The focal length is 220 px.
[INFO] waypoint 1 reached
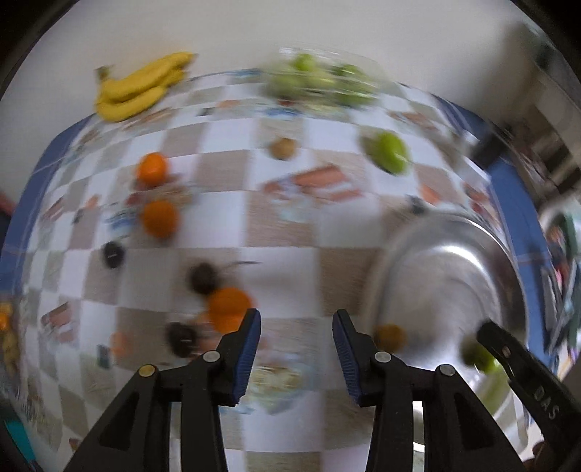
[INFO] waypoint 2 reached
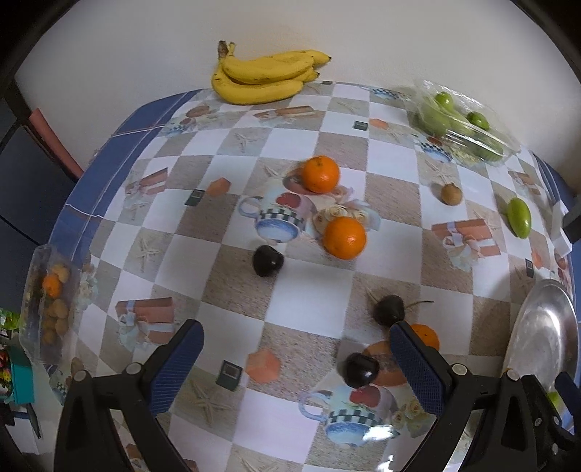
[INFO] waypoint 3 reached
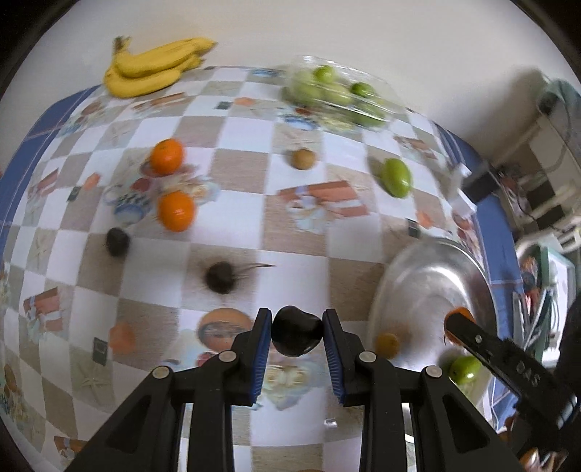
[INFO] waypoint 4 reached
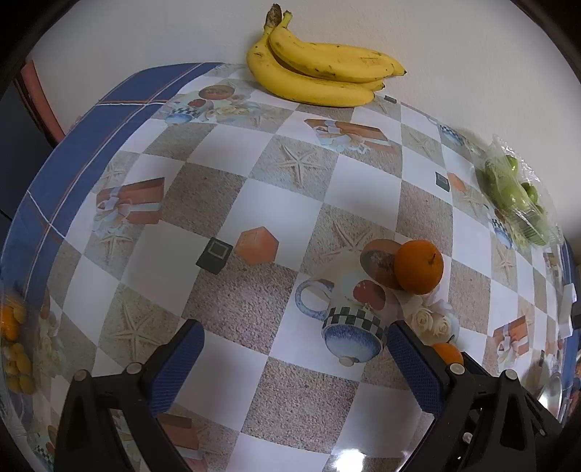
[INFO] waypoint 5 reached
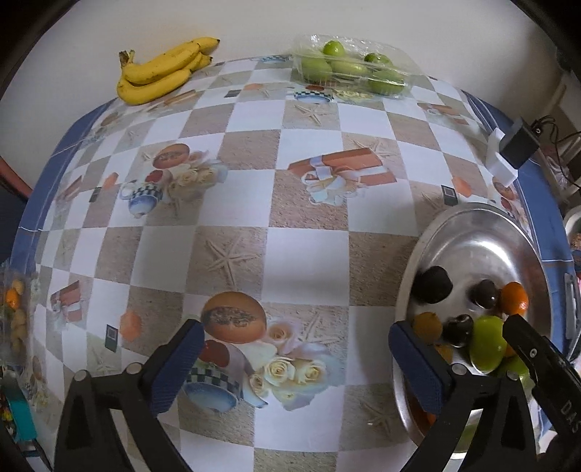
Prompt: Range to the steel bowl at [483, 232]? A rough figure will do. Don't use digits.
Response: one hundred sixty-six millimetres

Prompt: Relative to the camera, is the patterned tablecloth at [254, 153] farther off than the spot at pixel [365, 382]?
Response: yep

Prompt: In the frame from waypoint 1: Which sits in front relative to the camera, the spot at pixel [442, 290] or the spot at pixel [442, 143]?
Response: the spot at pixel [442, 290]

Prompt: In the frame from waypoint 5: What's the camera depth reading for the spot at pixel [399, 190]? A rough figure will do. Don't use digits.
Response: one hundred ninety-four millimetres

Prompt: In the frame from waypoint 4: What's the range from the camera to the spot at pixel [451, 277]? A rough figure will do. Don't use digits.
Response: one hundred sixty-seven millimetres

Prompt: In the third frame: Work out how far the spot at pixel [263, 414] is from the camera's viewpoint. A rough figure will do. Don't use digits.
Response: one hundred fifty-seven millimetres

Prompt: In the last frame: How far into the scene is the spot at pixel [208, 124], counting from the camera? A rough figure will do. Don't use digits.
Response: two hundred thirty-three millimetres

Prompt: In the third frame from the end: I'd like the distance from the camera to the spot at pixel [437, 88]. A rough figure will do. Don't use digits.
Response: three hundred fifteen millimetres

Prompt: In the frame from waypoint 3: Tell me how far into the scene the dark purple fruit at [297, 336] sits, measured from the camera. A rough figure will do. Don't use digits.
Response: one hundred eleven millimetres

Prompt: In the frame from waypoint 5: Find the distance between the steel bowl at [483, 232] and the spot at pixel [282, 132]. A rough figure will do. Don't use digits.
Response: two hundred forty-one millimetres

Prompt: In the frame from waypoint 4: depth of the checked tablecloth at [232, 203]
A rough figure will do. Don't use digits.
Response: one hundred seventy-one millimetres

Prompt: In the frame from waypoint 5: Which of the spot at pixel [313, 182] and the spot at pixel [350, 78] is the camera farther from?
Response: the spot at pixel [350, 78]

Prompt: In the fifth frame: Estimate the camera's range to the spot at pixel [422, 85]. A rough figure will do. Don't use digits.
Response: two hundred seventy millimetres

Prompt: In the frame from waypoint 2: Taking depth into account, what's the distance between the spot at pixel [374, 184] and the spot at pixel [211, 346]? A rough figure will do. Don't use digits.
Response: two hundred thirty-eight millimetres

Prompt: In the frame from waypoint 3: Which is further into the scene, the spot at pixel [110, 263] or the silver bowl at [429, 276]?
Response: the silver bowl at [429, 276]

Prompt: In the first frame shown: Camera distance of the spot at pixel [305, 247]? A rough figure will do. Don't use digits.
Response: one hundred ninety-nine millimetres

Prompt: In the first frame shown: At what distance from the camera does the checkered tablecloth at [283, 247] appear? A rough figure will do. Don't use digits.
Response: one hundred ninety-eight millimetres

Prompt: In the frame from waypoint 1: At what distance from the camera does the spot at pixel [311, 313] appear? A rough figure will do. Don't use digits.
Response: one hundred eighty millimetres

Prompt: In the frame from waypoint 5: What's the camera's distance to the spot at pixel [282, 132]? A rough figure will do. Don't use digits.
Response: two hundred twenty-one millimetres

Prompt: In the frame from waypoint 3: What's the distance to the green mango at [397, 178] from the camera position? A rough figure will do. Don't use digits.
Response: two hundred forty-three millimetres

